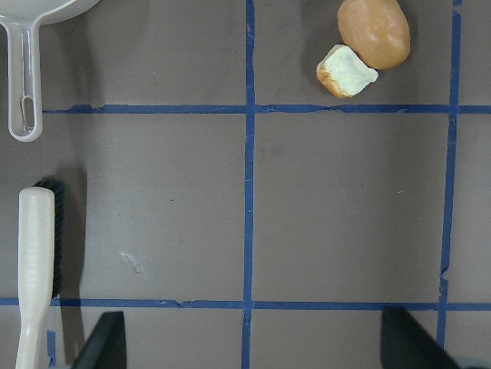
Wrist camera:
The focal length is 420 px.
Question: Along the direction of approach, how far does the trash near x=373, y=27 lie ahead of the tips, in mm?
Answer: 299 mm

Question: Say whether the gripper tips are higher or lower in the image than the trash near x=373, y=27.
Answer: lower

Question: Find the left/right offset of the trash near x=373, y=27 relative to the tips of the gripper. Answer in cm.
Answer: right by 15 cm

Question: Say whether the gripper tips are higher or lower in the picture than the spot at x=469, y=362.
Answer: higher

